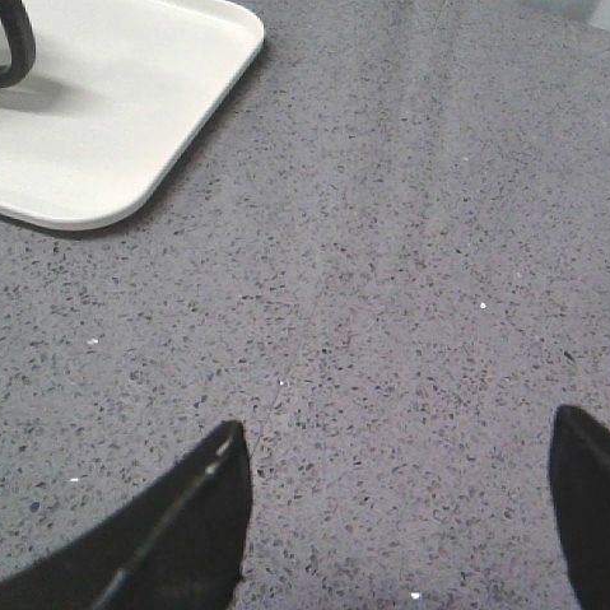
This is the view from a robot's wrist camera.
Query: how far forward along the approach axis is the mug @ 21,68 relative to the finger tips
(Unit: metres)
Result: about 0.236 m
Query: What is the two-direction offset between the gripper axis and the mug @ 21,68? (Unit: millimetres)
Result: 192 mm left and 64 mm up
